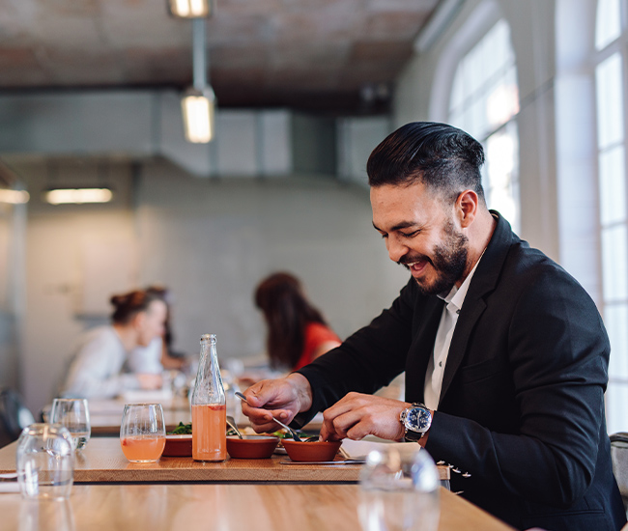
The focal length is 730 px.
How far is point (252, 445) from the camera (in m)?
1.494
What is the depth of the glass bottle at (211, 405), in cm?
144.5
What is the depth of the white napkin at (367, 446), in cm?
169.3
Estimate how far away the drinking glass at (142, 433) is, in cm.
140.9
